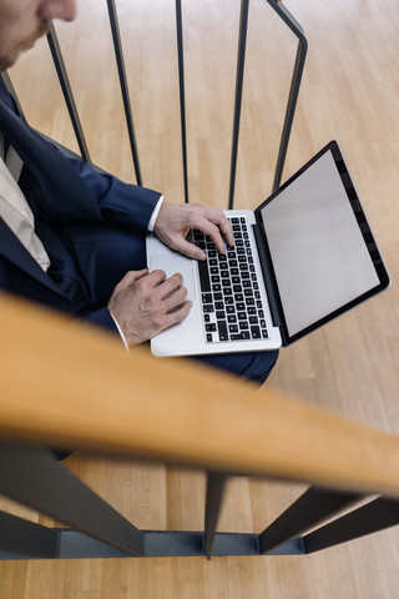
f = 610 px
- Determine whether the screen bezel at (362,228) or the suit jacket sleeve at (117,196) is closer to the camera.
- The screen bezel
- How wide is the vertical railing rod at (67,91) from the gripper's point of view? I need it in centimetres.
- 1.6 cm
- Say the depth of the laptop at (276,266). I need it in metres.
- 1.116 m
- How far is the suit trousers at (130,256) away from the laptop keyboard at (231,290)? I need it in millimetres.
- 211 mm
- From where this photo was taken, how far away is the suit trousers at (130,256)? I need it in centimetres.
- 117.8 cm
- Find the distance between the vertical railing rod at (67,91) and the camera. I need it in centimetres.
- 116.5 cm
